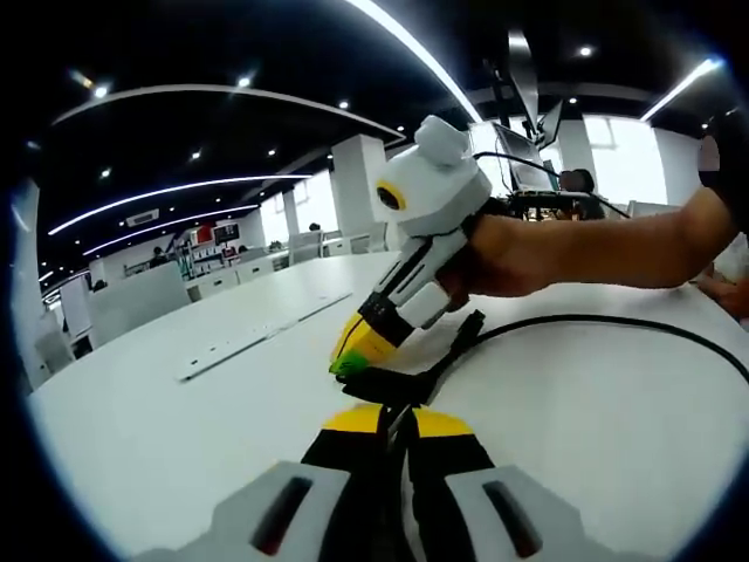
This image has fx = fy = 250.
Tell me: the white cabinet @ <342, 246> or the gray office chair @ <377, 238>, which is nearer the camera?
The white cabinet.
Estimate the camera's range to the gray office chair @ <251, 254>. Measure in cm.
357.3 centimetres.
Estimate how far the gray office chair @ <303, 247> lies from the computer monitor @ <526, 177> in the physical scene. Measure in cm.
230.2 centimetres.
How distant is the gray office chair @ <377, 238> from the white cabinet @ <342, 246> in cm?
73.6 centimetres.
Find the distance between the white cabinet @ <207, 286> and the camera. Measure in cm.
170.5 centimetres.
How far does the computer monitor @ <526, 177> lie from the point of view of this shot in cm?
62.6 centimetres.
